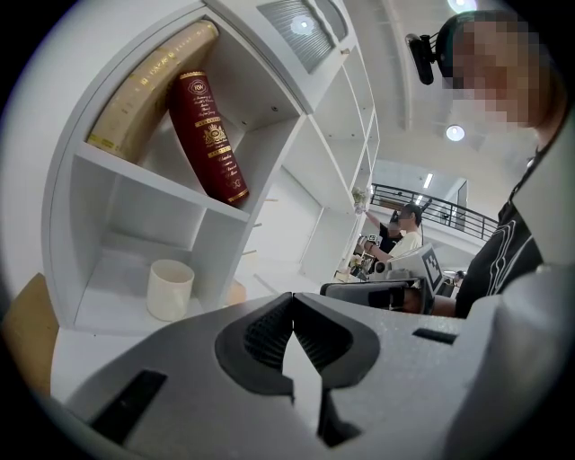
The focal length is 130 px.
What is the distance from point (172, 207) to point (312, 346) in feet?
1.454

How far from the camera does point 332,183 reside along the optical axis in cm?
52.1

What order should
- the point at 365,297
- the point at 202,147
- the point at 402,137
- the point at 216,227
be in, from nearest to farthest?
the point at 365,297 < the point at 202,147 < the point at 216,227 < the point at 402,137

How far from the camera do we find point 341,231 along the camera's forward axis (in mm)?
820

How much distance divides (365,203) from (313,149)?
46.5 centimetres

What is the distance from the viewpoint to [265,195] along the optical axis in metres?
0.237

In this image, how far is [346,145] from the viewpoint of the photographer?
1.999 feet

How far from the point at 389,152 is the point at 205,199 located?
614.7 centimetres

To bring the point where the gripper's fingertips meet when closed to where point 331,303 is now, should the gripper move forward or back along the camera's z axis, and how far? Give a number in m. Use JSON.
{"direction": "back", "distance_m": 0.024}

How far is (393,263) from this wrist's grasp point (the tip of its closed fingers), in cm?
16.4

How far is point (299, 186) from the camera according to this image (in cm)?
68.7

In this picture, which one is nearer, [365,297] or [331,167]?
[365,297]

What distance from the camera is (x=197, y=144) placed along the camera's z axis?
0.159 m

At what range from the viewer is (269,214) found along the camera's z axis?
1.947ft

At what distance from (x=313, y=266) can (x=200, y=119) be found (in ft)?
2.887

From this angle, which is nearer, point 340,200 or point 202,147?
point 202,147

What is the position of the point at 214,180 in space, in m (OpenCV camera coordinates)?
(-0.120, -0.078, 0.196)

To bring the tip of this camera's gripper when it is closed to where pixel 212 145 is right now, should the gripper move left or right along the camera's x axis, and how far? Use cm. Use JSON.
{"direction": "left", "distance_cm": 12.0}

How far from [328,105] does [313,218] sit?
2.076 ft

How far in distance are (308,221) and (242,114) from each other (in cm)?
66.8

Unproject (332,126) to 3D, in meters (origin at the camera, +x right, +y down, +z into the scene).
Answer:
(0.220, -0.513, 0.567)

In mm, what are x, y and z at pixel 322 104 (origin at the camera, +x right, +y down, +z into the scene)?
(146, -546, 465)

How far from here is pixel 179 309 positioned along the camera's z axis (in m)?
0.196

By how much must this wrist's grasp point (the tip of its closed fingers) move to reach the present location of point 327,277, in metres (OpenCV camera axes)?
(0.232, 0.253, 0.689)

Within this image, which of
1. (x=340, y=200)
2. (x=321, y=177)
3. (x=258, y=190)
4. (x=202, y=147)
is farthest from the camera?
(x=340, y=200)

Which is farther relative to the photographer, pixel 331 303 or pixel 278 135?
pixel 278 135

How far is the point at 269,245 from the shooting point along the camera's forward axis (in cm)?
65.2
